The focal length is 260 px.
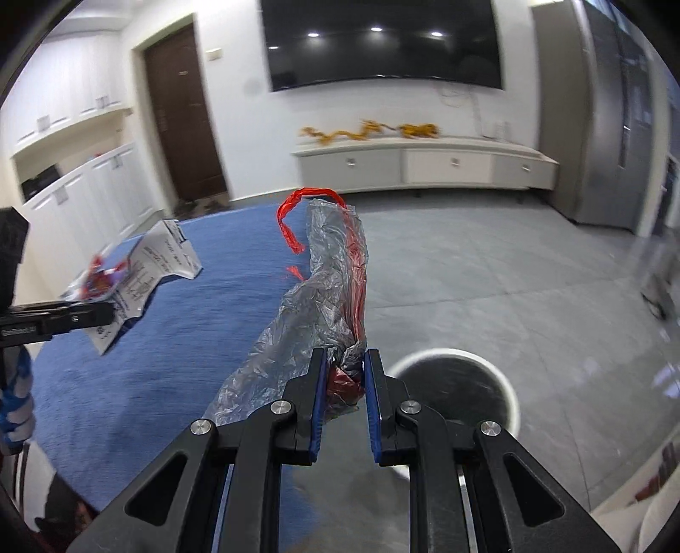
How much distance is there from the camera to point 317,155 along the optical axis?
1.350m

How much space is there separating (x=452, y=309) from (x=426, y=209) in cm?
84.4

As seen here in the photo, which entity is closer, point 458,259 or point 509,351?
point 509,351

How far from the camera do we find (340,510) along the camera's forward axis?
0.435 m

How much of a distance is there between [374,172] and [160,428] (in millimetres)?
1545

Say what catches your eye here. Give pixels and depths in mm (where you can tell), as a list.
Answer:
- bin (508, 394): 350 mm
- crumpled clear plastic bag (327, 289)

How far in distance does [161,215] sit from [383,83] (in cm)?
254.3

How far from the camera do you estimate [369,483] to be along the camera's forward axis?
483 millimetres

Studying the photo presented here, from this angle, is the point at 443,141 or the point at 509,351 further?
the point at 443,141

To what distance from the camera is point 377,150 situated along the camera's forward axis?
4.395 ft

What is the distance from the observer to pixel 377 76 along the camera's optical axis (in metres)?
1.212

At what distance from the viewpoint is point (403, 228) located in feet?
4.374

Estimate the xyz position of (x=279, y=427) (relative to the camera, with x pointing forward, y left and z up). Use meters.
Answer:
(0.069, 0.020, -0.041)

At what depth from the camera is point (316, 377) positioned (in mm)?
93

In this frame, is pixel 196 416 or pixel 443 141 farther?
pixel 443 141

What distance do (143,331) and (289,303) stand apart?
11.64 inches

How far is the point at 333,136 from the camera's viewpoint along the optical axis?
1.436m

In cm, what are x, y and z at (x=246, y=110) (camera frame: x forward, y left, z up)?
(138.6, 67.0, 122.6)
